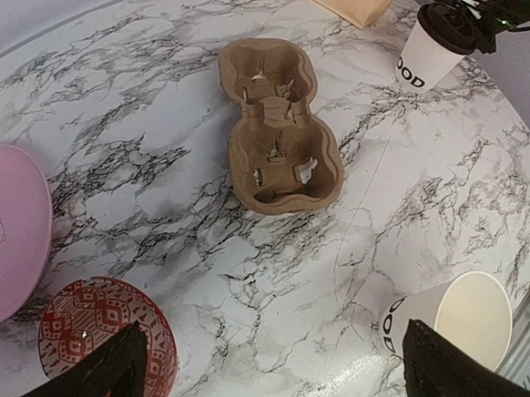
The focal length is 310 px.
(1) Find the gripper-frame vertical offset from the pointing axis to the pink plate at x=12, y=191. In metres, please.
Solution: Move 0.027 metres down.
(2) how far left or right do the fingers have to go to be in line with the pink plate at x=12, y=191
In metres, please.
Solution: 0.289 metres left.
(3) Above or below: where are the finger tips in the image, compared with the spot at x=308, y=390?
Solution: The finger tips appear above the spot at x=308, y=390 in the image.
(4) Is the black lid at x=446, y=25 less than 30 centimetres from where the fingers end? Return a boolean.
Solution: false
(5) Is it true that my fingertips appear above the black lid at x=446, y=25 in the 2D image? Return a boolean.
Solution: False.
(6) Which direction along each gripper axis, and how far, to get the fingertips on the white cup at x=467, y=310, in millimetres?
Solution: It's 169 millimetres right, 102 millimetres down and 89 millimetres forward.
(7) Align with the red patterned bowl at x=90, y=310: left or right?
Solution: It's left for the red patterned bowl at x=90, y=310.
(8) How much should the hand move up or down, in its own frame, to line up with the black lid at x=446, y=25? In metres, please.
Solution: It's 0.138 metres up.
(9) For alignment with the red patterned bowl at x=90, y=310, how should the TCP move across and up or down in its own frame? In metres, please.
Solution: Move 0.159 metres left and 0.105 metres down.
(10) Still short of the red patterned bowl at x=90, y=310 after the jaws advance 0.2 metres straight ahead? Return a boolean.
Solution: false
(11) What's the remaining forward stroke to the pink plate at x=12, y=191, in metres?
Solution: Estimated 0.167 metres.
